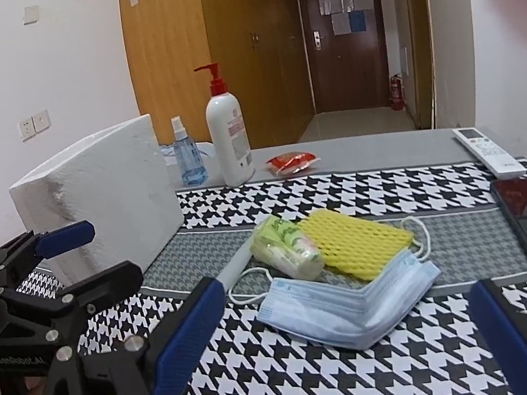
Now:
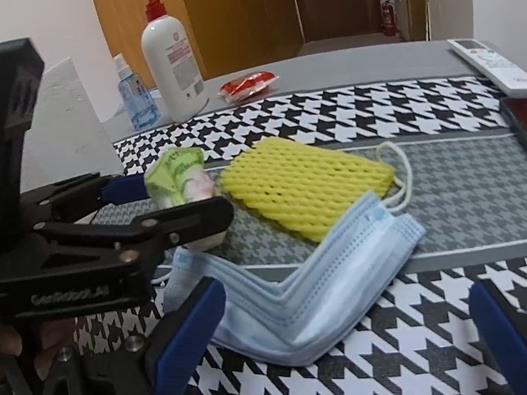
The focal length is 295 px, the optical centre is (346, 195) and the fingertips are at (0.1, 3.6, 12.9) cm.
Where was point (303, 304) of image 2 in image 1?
[371, 304]
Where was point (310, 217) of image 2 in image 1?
[361, 264]
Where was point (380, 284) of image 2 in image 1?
[413, 300]
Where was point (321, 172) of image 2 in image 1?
[364, 235]
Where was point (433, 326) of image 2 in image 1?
[444, 326]
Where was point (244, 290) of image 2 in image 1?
[333, 297]
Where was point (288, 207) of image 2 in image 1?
[345, 258]
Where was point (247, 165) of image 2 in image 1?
[308, 229]
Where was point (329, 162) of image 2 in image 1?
[369, 229]
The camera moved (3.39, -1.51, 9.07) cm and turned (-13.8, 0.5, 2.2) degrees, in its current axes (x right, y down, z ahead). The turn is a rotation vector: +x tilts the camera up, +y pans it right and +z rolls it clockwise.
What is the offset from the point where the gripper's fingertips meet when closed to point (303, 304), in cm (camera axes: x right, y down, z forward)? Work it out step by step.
In image 1: (371, 304)
Lens distortion: small
Without the rotation = (371, 304) rotated by (13.8, -0.5, -2.2) degrees = (370, 228)
Disparity in y = 228 - 304 = -76 px
Pixels from centre = 228 - 195 = 33 px
Depth = (focal length * move down - pixels from centre * move ahead) / disparity = (295 * (-1.51) - 33 * 9.07) / (-76) = (-445.45 - 299.31) / (-76) = -744.76 / (-76) = 9.8 cm
Right of the camera: about -1.5 cm
Down from the camera: about 3.8 cm
Offset = (right, down, depth) - fingertips = (-1.5, 3.8, 9.8) - (0.1, 3.6, 12.9) = (-1.6, 0.2, -3.1) cm
Between the fingers? maybe
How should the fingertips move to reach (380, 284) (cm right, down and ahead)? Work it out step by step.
In image 1: (413, 300)
Lens distortion: too large to triangulate
Estimated depth: about 12.6 cm
Right of the camera = (x - centre x) * depth / focal length = (380 - 346) * 12.6 / 295 = 1.5 cm
Down from the camera = (y - centre y) * depth / focal length = (284 - 195) * 12.6 / 295 = 3.8 cm
Offset = (right, down, depth) - fingertips = (1.5, 3.8, 12.6) - (0.1, 3.6, 12.9) = (1.4, 0.2, -0.3) cm
Between the fingers? yes
